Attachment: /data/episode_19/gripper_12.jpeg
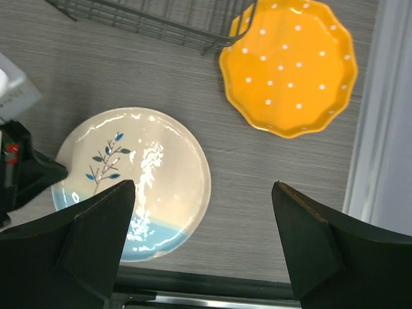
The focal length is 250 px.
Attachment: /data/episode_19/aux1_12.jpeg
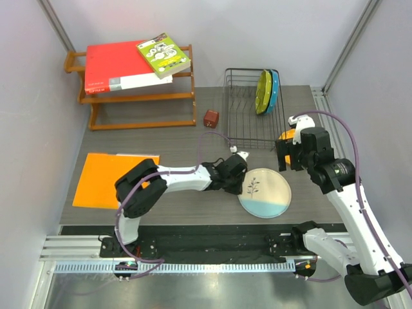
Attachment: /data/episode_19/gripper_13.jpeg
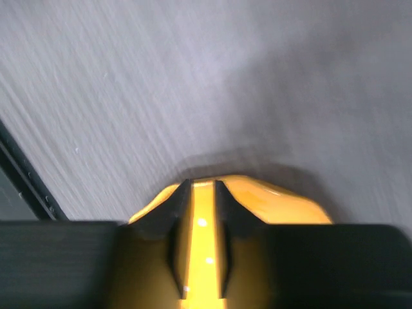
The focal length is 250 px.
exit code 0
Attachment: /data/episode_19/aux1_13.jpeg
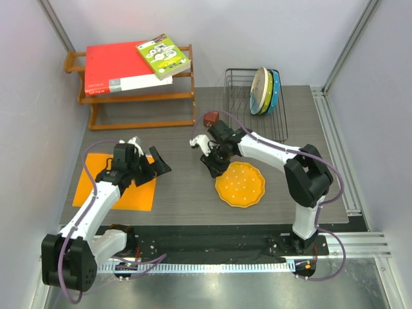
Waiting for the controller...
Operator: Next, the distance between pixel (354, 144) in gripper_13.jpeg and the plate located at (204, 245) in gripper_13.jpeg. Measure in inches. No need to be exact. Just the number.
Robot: 6
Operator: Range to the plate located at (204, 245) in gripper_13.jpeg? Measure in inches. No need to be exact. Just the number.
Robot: 9
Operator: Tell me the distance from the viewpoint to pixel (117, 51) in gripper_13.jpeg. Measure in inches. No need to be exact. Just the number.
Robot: 7
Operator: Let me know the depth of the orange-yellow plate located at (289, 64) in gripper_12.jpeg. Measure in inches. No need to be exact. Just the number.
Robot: 14
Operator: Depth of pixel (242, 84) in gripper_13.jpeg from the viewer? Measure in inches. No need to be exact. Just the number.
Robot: 7
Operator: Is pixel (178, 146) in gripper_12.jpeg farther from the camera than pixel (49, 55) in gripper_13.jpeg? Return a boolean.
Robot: True
